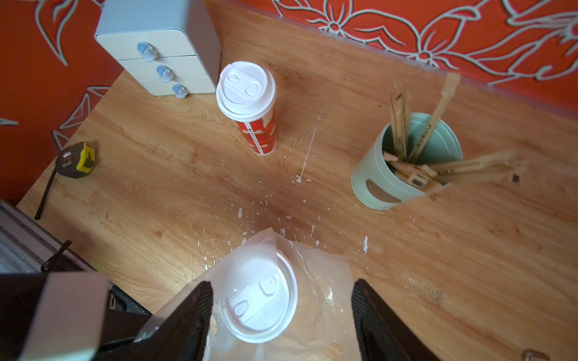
Distance of the spot at <404, 27> from the lens, in centimeters?
The estimated depth of the spot at <404, 27> from the camera is 46 centimeters.
Distance of the spot at <471, 45> from the lens, in centimeters?
The estimated depth of the spot at <471, 45> from the camera is 43 centimeters.
Distance of the spot at <144, 29> from the lens, in centimeters?
The estimated depth of the spot at <144, 29> from the camera is 36 centimeters.
Distance of the spot at <346, 221> from the lens, in centimeters?
The estimated depth of the spot at <346, 221> from the camera is 40 centimeters.
Distance of the spot at <241, 192> from the lens, in centimeters?
The estimated depth of the spot at <241, 192> from the camera is 44 centimeters.
Distance of the spot at <349, 249> from the lens, in centimeters?
The estimated depth of the spot at <349, 249> from the camera is 39 centimeters.
